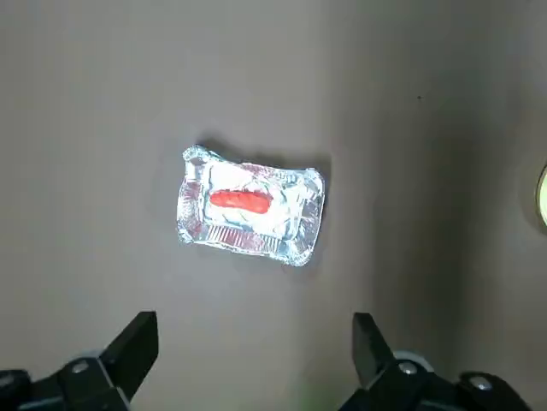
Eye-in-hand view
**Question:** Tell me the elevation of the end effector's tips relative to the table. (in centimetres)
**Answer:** The drop is 40.2cm.

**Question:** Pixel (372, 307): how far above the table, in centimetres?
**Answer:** Its height is 0.0cm.

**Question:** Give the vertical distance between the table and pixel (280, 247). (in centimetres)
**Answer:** It's 3.0cm up.

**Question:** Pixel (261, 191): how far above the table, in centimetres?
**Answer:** It's 2.1cm up.

